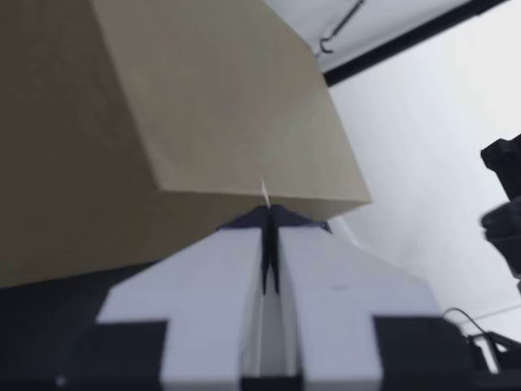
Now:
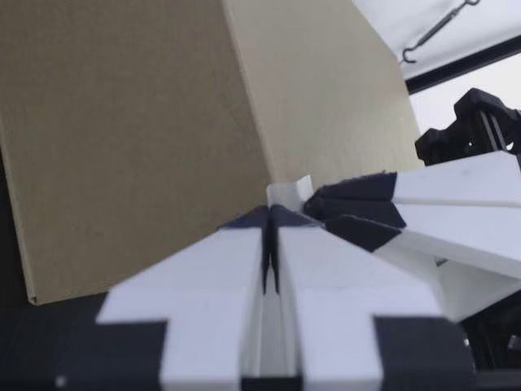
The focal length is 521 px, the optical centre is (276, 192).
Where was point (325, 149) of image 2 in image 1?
[215, 129]
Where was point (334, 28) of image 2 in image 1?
[230, 18]
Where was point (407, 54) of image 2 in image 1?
[323, 44]
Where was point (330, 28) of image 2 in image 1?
[225, 18]
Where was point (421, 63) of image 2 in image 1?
[339, 53]
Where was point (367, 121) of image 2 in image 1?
[269, 105]
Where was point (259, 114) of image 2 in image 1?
[134, 95]
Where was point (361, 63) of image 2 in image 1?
[264, 52]
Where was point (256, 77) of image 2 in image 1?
[131, 62]
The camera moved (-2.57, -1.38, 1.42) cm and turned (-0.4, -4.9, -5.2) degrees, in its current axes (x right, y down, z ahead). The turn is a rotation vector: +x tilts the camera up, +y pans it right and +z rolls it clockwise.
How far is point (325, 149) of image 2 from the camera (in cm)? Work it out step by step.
In image 1: (215, 129)
Lens distortion: small
With the camera's turn undone = (215, 129) rotated by (0.4, 4.9, 5.2) degrees = (266, 122)
Parallax in x = 266 - 325 = -59 px
Pixels from centre = 266 - 276 = -10 px
Depth = (focal length · move right - pixels from centre · move ahead) / parallax = (521 · (-2.57) - (-10) · 1.42) / (-59) = (-1338.97 - (-14.2)) / (-59) = -1324.77 / (-59) = 22.5 cm
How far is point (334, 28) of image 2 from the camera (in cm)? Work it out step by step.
In image 1: (230, 18)
Lens distortion: small
With the camera's turn undone = (230, 18) rotated by (0.4, 4.9, 5.2) degrees = (291, 13)
Parallax in x = 291 - 334 = -43 px
Pixels from centre = 291 - 276 = 15 px
Depth = (focal length · move right - pixels from centre · move ahead) / parallax = (521 · (-2.57) - 15 · 1.42) / (-43) = (-1338.97 - 21.3) / (-43) = -1360.27 / (-43) = 31.6 cm
